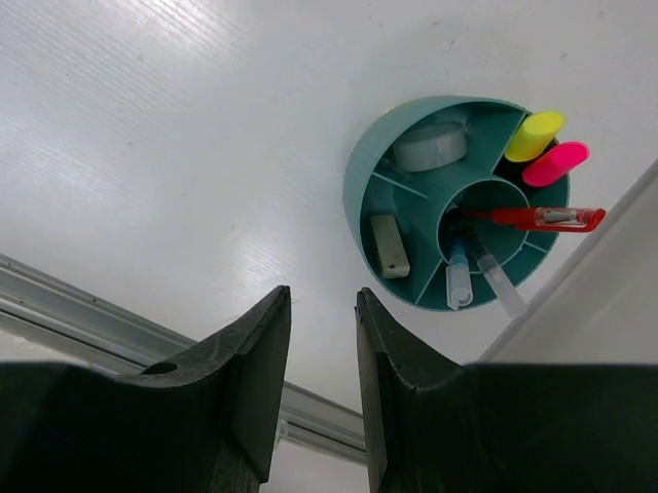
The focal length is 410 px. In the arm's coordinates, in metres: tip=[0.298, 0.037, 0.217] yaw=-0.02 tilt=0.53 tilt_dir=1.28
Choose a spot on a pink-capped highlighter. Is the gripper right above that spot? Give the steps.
Pink-capped highlighter: at (565, 156)
Going straight down, the gripper lands at: (295, 181)
Error right in the image ≈ 0.155 m
Error up in the image ≈ 0.034 m
Image right, in the arm's axes = (cos(yaw), sin(yaw)) = (cos(-0.02), sin(-0.02)) = (1.000, -0.020)
Image up, in the arm's axes = (-sin(yaw), cos(yaw)) = (0.020, 1.000)
Move = error right × image right + error up × image up = 0.155 × (1.000, -0.020) + 0.034 × (0.020, 1.000) = (0.156, 0.031) m
New position = tip + move = (0.298, 0.037) + (0.156, 0.031) = (0.454, 0.068) m
Length of the move = √(0.156² + 0.031²) = 0.159 m
Lined up (within 0.02 m)? 0.159 ≥ 0.02, so no
